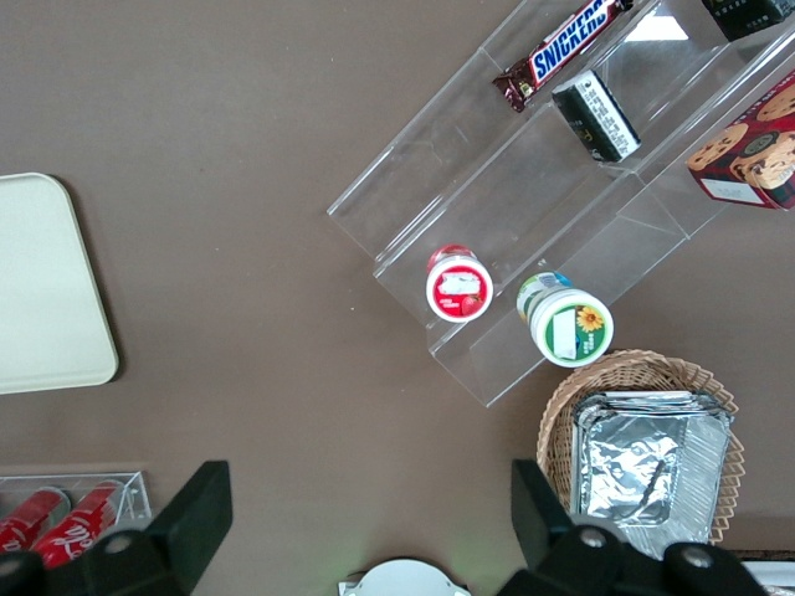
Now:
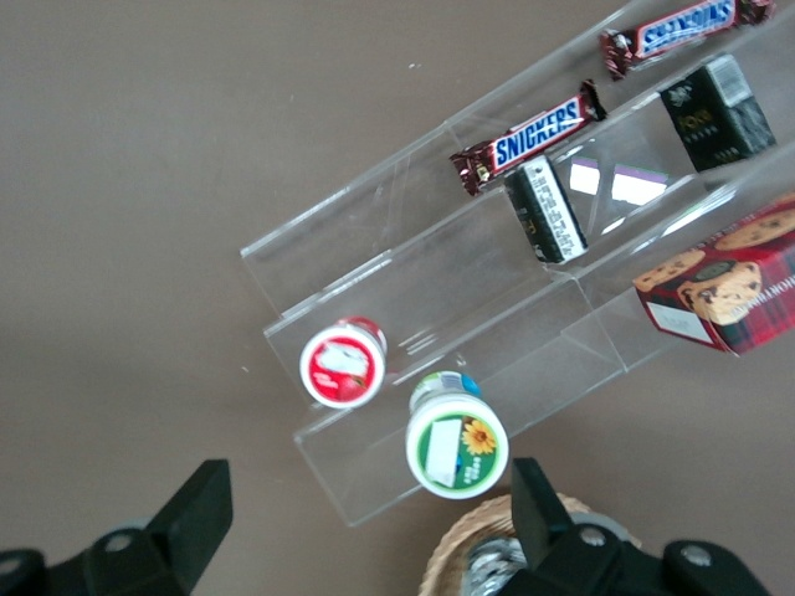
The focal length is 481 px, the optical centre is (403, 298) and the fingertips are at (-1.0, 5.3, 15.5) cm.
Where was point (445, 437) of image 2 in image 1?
[564, 325]
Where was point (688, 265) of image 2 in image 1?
[735, 140]
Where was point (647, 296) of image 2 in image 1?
[701, 174]
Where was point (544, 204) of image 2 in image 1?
[597, 113]
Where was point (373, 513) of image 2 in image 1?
[502, 394]
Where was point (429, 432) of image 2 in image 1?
[551, 324]
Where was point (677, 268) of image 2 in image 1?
[725, 145]
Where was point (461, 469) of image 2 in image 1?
[580, 345]
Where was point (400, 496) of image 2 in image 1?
[521, 376]
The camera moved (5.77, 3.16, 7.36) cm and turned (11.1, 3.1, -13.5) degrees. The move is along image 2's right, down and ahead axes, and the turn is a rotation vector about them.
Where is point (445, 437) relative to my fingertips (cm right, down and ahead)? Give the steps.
Same point in image 1: (564, 325)
Lens distortion: small
Corrected for the turn = (564, 325) rotated by (-11.1, -3.1, 13.5) degrees = (519, 454)
Disparity in x = 519 - 445 = 74 px
Pixels from centre = 519 - 403 = 116 px
Depth = (focal length * move right - pixels from centre * move ahead) / disparity = (481 * 5.77 - 116 * 7.36) / 74 = (2775.37 - 853.76) / 74 = 1921.61 / 74 = 26.0 cm
Right of the camera = (x - centre x) * depth / focal length = (445 - 403) * 26.0 / 481 = 2.3 cm
Down from the camera = (y - centre y) * depth / focal length = (437 - 298) * 26.0 / 481 = 7.5 cm
Offset = (right, down, depth) - fingertips = (2.3, 7.5, 26.0) - (-1.0, 5.3, 15.5) = (3.3, 2.2, 10.5) cm
If I closed now, would that point be between the fingertips? no
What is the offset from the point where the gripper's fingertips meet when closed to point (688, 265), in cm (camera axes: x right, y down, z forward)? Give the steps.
Same point in image 1: (735, 140)
Lens distortion: small
Corrected for the turn = (735, 140) rotated by (-11.1, -3.1, 13.5) degrees = (705, 314)
Disparity in y = 314 - 265 = 49 px
Pixels from centre = 314 - 298 = 16 px
Depth = (focal length * move down - pixels from centre * move ahead) / disparity = (481 * 3.16 - 16 * 7.36) / 49 = (1519.96 - 117.76) / 49 = 1402.2 / 49 = 28.6 cm
Right of the camera: about 17.2 cm
Down from the camera: about -2.0 cm
Offset = (right, down, depth) - fingertips = (17.2, -2.0, 28.6) - (-1.0, 5.3, 15.5) = (18.2, -7.3, 13.1) cm
If I closed now, would that point be between the fingertips? no
